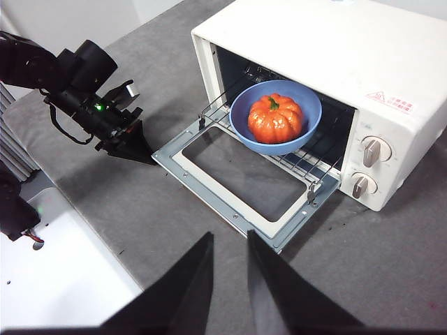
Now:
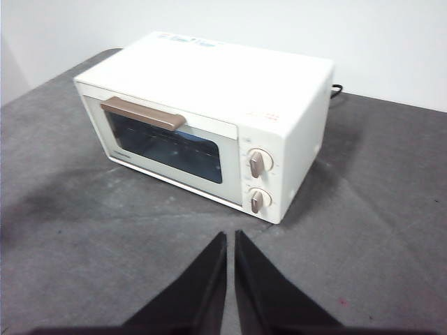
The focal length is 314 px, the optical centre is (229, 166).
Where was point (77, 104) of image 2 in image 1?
[184, 45]
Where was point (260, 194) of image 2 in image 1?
[366, 181]
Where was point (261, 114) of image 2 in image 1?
[390, 100]
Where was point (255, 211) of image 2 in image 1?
[357, 196]
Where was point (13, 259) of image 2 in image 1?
[128, 192]
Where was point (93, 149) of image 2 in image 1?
[197, 95]
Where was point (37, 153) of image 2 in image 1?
[148, 94]
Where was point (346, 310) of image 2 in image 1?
[434, 313]
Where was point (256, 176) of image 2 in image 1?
[368, 166]
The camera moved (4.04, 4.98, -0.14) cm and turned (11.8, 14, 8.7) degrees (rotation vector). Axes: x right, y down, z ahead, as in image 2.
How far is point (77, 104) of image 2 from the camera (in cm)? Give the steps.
In image 1: (184, 45)
Lens distortion: small
Without the rotation = (184, 45) rotated by (-11.8, -14, -8.7) degrees = (92, 123)
Parallax in y = 123 - 104 = 19 px
Pixels from centre = 123 - 166 = -43 px
Depth = (focal length · move down - pixels from centre · move ahead) / parallax = (314 · 4.98 - (-43) · (-0.14)) / 19 = (1563.72 - 6.02) / 19 = 1557.7 / 19 = 82.0 cm
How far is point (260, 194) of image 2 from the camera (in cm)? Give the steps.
In image 1: (366, 181)
Lens distortion: small
Without the rotation = (366, 181) rotated by (-11.8, -14, -8.7) degrees = (290, 229)
Parallax in y = 229 - 194 = 35 px
Pixels from centre = 229 - 166 = 63 px
Depth = (focal length · move down - pixels from centre · move ahead) / parallax = (314 · 4.98 - 63 · (-0.14)) / 35 = (1563.72 - (-8.82)) / 35 = 1572.54 / 35 = 44.9 cm
